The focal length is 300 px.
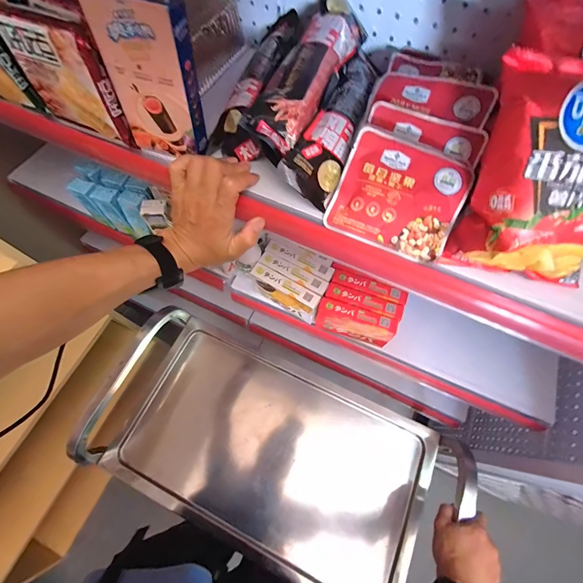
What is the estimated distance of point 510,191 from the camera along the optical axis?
0.26 m

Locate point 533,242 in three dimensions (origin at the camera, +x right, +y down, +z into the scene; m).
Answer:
(0.217, -0.044, 0.266)

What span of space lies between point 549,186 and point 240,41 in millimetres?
485

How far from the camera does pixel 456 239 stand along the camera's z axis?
314mm

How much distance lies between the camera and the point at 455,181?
0.32m

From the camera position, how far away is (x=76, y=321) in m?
0.31

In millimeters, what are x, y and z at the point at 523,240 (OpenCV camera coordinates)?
(209, -46, 267)

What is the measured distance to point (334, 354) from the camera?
3.329 ft

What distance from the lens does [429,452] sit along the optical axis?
0.73m

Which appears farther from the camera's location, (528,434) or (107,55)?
(528,434)

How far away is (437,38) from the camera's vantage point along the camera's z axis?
39.2cm

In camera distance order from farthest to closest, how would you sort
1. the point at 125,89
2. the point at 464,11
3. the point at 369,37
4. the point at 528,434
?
the point at 528,434, the point at 369,37, the point at 464,11, the point at 125,89

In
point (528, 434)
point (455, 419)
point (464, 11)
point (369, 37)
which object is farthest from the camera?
point (455, 419)

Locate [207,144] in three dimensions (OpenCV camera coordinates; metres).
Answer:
(-0.106, -0.187, 0.376)

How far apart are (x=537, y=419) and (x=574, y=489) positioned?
114 millimetres

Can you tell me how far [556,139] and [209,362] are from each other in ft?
5.25

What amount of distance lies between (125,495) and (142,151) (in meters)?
1.50

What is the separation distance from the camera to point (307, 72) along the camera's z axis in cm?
33.4

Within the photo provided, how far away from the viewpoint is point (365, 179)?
330mm

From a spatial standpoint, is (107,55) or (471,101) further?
(471,101)

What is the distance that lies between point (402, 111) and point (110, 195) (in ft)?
1.90

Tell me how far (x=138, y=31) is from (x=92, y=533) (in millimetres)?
1722

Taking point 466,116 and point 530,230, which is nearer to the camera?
point 530,230
